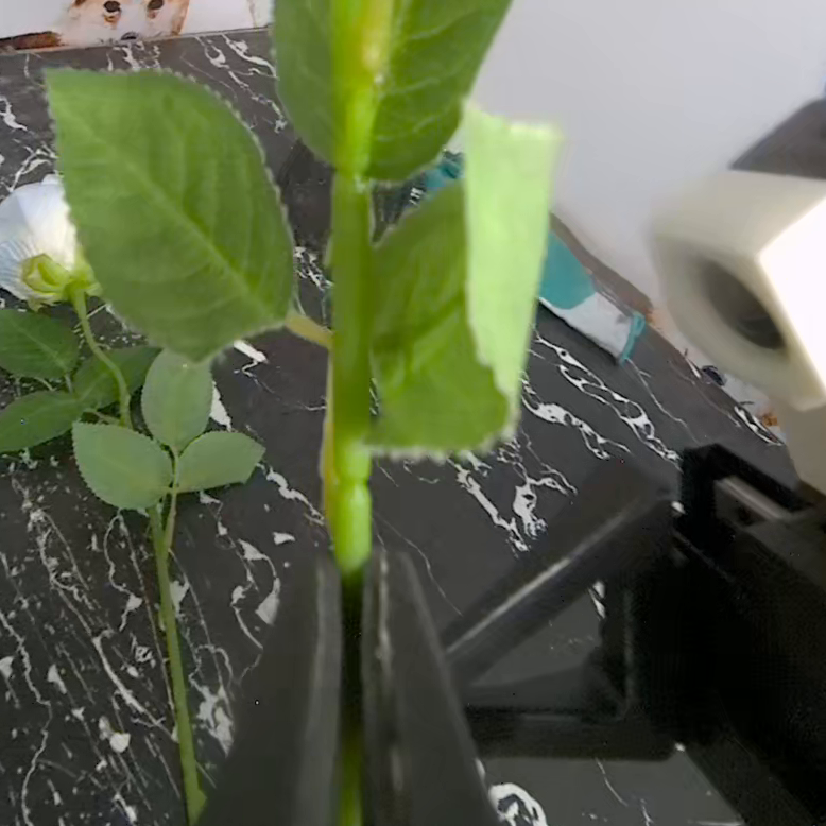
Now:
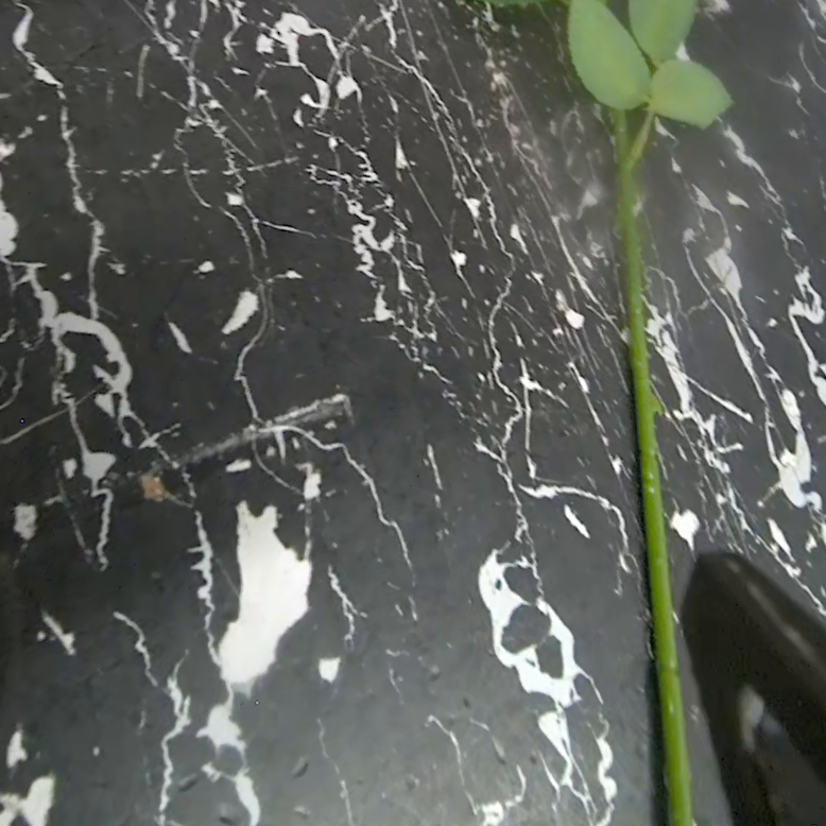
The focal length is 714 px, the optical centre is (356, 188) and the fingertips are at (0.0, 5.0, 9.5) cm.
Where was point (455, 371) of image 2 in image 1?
out of view
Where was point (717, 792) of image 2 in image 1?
out of view
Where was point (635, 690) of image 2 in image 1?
out of view
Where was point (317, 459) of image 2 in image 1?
out of view
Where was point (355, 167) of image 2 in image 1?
out of view
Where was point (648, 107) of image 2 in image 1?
[171, 493]
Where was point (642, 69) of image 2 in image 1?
[164, 460]
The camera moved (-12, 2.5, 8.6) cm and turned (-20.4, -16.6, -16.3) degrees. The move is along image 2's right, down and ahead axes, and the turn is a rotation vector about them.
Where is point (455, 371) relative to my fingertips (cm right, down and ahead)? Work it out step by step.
Same point in image 1: out of view, so can't triangulate
Depth ~ 24.0 cm
Right of the camera ~ 3.3 cm
Down from the camera ~ 5.7 cm
Offset = (right, down, depth) - fingertips = (3.3, 5.7, 24.0) - (0.0, 5.0, 9.5) = (3.3, 0.7, 14.5) cm
Between the fingers? no
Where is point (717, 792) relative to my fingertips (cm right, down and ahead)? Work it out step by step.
Same point in image 1: out of view, so can't triangulate
Depth ~ 21.4 cm
Right of the camera ~ 10.9 cm
Down from the camera ~ 17.0 cm
Offset = (right, down, depth) - fingertips = (10.9, 17.0, 21.4) - (0.0, 5.0, 9.5) = (10.9, 12.0, 11.9) cm
Between the fingers? no
